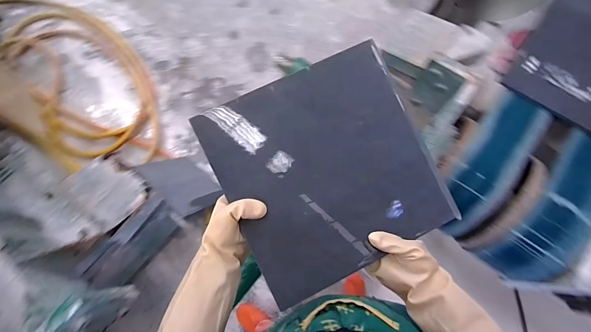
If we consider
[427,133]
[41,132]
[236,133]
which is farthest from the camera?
[41,132]

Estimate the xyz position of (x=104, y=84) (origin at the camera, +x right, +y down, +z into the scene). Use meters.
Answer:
(-1.012, -0.433, 1.573)

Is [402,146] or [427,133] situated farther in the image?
[427,133]

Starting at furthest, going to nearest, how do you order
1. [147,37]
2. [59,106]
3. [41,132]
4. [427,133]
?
1. [147,37]
2. [59,106]
3. [41,132]
4. [427,133]

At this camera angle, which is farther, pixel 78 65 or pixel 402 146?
pixel 78 65

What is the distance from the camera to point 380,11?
165.7 centimetres

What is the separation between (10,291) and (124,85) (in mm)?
1189

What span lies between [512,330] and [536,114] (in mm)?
1043

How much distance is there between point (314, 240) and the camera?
430 mm

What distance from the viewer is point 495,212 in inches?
24.62

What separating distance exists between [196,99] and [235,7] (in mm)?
565

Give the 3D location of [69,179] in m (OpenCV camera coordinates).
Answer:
(-0.761, 0.045, 1.000)

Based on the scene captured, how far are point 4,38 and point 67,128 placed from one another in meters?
0.832

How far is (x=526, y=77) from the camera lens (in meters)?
1.037

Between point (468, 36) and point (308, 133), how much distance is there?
1085 mm

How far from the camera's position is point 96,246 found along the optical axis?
3.045 ft

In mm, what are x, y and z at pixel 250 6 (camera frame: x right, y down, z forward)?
(-250, -889, 1657)

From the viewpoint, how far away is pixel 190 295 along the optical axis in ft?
1.244

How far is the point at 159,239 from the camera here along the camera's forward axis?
1177 millimetres

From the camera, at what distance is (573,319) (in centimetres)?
117.3

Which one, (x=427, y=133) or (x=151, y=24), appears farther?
(x=151, y=24)

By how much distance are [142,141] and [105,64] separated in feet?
1.687

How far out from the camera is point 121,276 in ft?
3.555
